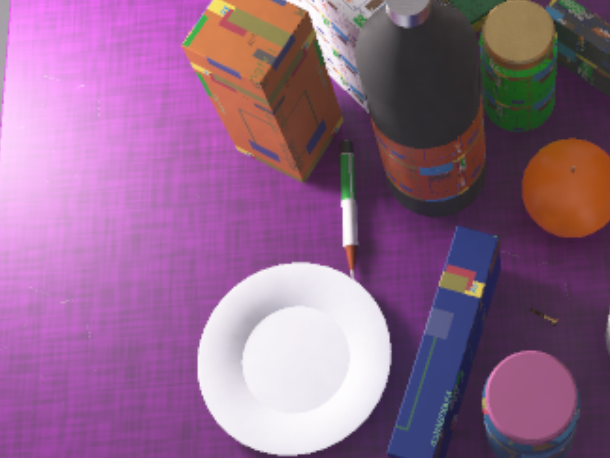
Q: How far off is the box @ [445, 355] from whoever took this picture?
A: 970 mm
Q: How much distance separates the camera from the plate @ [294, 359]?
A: 1074 mm
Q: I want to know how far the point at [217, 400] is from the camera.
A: 1064 mm
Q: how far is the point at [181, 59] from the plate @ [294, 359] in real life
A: 306 mm
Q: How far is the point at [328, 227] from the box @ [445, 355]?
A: 192 mm
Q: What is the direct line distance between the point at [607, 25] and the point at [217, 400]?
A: 449 mm
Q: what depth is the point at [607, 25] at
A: 1049 mm
